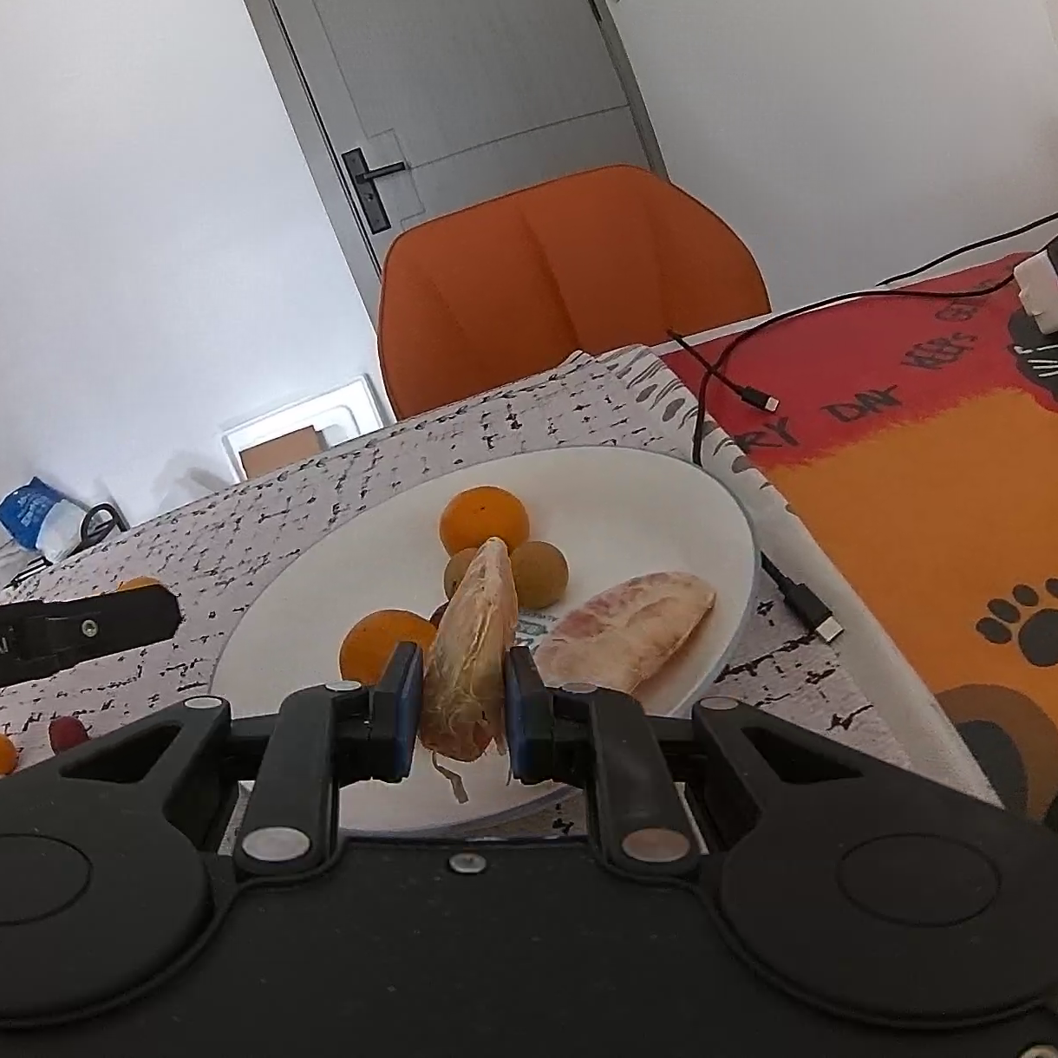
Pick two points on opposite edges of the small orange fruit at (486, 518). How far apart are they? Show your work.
Actual size ≈ 3.9 cm
Edge pixels: (440, 523), (527, 515)
Size in pixels = √((527 - 440)² + (523 - 515)²) = 87 px
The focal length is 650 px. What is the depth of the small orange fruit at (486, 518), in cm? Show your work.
Distance from the camera = focal length · actual size / size in pixels = 650 · 3.9 / 87 = 29.1 cm
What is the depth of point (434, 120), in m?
1.46
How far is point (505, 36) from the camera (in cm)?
136.6
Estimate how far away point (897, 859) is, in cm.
4.6
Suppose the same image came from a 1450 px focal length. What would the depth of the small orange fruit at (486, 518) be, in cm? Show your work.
Distance from the camera = focal length · actual size / size in pixels = 1450 · 3.9 / 87 = 65.0 cm
